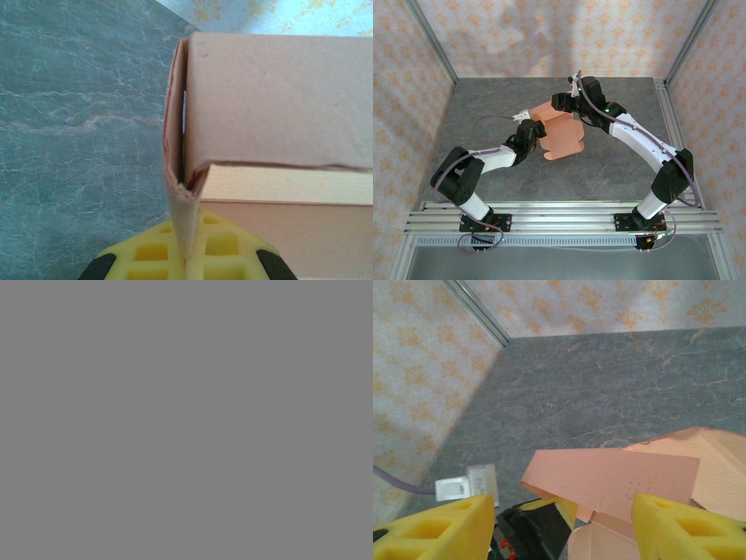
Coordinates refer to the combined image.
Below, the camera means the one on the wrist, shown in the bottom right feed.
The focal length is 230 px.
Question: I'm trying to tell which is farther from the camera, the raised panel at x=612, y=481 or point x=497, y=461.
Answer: point x=497, y=461

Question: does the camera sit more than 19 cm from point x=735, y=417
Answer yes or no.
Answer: Yes.

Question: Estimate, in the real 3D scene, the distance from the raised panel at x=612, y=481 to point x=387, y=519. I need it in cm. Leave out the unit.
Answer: 69.3

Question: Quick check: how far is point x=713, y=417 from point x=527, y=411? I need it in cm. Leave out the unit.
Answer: 37.1

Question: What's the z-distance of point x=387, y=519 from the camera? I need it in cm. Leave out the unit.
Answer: 58.7

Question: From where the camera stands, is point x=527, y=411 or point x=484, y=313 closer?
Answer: point x=527, y=411

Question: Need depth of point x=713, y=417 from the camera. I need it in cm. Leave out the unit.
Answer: 34.6

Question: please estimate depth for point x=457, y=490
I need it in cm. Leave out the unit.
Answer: 22.4

